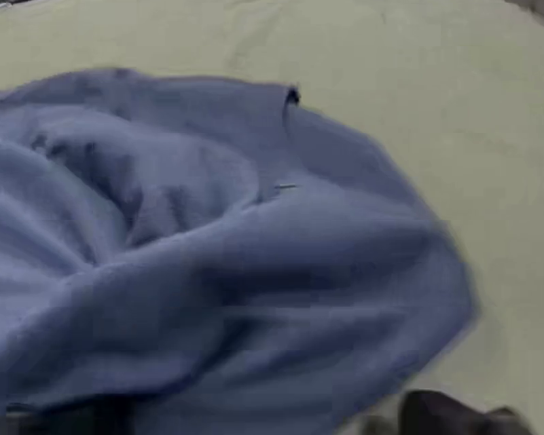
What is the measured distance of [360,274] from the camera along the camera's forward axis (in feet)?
0.426

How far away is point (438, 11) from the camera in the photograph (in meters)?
0.507

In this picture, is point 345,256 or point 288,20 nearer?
point 345,256

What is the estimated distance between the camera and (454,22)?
46.4cm

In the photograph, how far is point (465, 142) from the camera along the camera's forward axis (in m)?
0.229

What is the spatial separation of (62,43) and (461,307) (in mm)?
498

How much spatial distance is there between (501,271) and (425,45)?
31.2cm

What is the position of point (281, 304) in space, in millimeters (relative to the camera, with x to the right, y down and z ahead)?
(3, 28, 124)

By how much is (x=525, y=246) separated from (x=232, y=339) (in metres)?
0.147

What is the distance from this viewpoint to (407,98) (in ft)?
0.893

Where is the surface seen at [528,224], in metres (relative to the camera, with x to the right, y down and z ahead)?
(0.135, 0.003, 0.175)

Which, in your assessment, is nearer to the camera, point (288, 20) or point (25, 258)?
point (25, 258)

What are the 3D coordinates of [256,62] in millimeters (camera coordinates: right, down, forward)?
(-13, -137, 322)

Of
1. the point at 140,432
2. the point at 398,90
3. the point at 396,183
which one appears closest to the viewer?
the point at 140,432

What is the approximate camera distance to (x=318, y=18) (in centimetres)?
43.7

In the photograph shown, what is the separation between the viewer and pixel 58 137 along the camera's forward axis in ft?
0.611

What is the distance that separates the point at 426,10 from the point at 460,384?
0.570m

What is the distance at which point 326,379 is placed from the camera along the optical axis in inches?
4.42

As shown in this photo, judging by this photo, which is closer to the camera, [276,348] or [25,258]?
[276,348]

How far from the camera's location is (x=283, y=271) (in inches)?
4.86

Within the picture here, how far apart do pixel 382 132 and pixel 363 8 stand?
0.355m

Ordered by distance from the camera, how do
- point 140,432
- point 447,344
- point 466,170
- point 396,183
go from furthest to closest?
point 466,170 → point 396,183 → point 447,344 → point 140,432

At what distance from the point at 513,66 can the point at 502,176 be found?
0.235 m
